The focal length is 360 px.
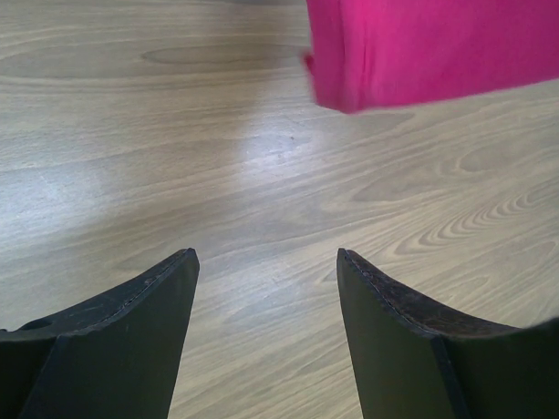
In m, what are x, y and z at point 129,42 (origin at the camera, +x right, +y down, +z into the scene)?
(-0.111, -0.123, 0.263)

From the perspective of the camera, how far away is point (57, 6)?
0.800 feet

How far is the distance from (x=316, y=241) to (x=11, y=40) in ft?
0.88

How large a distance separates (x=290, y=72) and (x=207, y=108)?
0.283 ft

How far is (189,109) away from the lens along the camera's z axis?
281 millimetres

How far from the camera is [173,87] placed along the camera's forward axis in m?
0.28

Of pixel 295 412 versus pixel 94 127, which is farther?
pixel 295 412

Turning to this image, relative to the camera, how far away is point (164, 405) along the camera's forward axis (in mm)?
109

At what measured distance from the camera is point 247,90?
0.993 ft

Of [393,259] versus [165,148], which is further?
[393,259]

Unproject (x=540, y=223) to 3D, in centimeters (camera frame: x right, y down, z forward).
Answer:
(35.9, 1.9, 48.4)

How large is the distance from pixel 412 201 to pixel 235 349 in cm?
23.5

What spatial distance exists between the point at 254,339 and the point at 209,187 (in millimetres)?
134

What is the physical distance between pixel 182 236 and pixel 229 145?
0.08m

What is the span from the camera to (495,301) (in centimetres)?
44.1

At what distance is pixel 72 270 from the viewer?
0.802ft

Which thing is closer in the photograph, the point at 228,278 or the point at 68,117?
the point at 68,117

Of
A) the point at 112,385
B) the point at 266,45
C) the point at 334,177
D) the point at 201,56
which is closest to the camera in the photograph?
the point at 112,385

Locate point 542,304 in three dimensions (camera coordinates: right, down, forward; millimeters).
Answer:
(363, 132, 484)

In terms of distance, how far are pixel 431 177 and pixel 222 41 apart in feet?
0.85

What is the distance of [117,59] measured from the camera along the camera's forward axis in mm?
259

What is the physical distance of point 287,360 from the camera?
31.5 cm

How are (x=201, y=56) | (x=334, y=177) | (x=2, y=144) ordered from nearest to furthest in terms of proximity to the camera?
(x=2, y=144)
(x=201, y=56)
(x=334, y=177)
